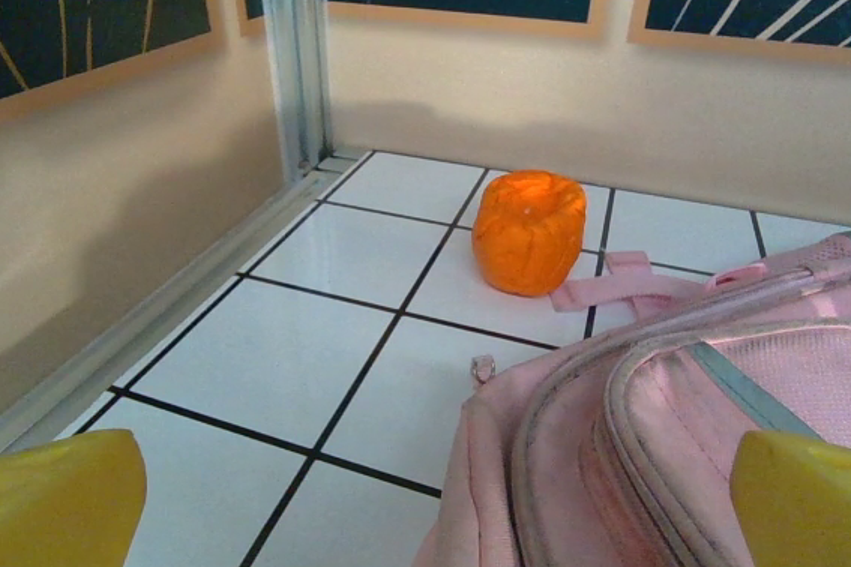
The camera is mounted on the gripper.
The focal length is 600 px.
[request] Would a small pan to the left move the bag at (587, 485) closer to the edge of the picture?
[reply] yes
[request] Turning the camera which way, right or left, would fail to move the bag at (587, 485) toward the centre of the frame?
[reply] left
